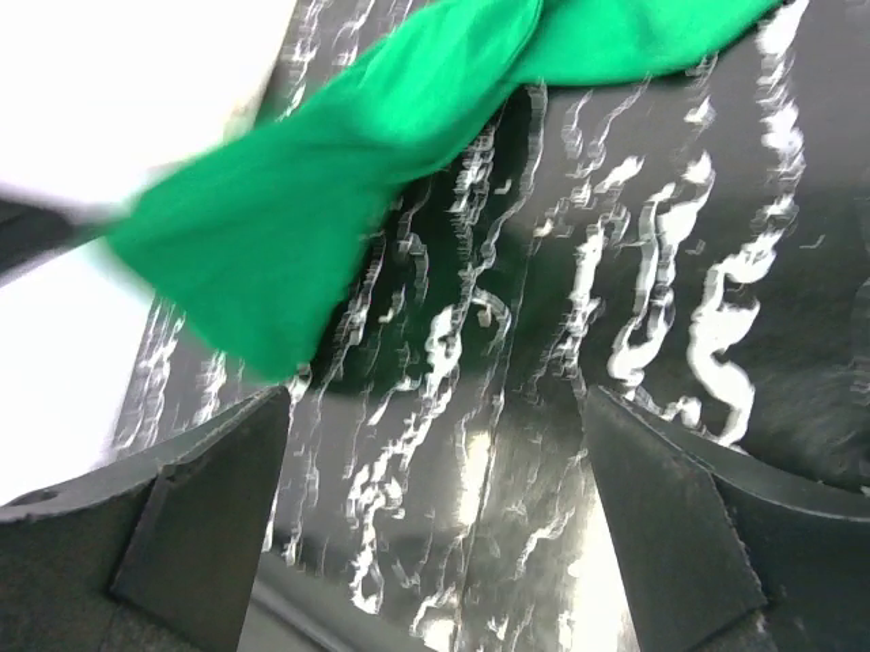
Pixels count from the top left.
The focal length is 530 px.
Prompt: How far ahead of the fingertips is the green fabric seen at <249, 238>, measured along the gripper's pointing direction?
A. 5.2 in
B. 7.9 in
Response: B

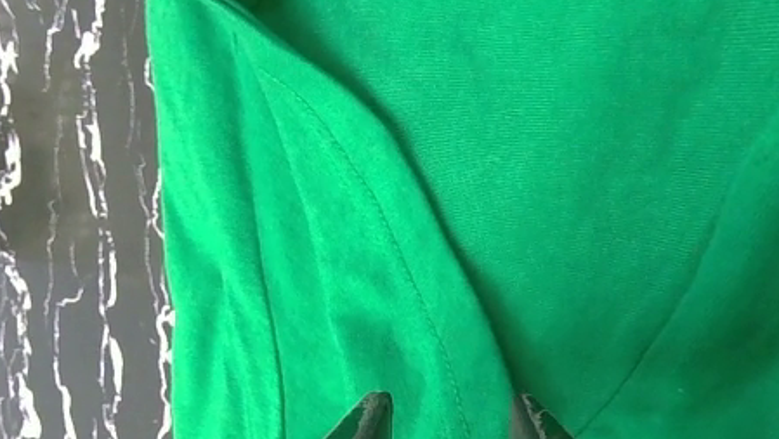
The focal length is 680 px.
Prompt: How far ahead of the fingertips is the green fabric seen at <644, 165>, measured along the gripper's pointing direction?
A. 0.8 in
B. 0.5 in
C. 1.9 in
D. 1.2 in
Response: D

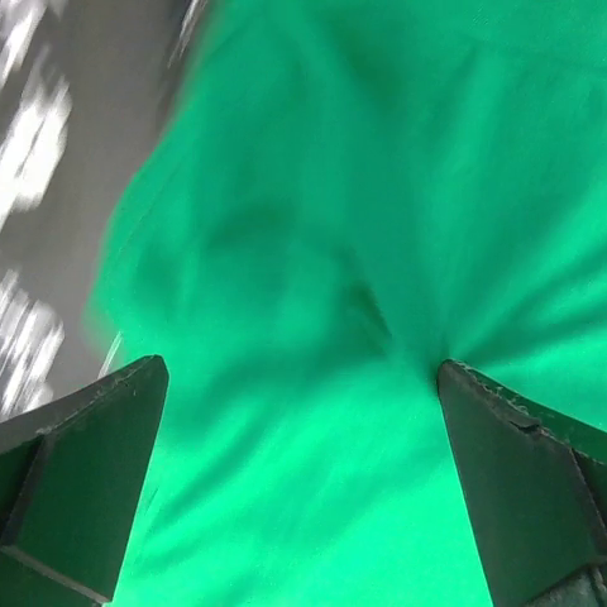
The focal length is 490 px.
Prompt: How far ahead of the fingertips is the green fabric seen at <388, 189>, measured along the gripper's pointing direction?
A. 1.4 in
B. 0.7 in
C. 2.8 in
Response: A

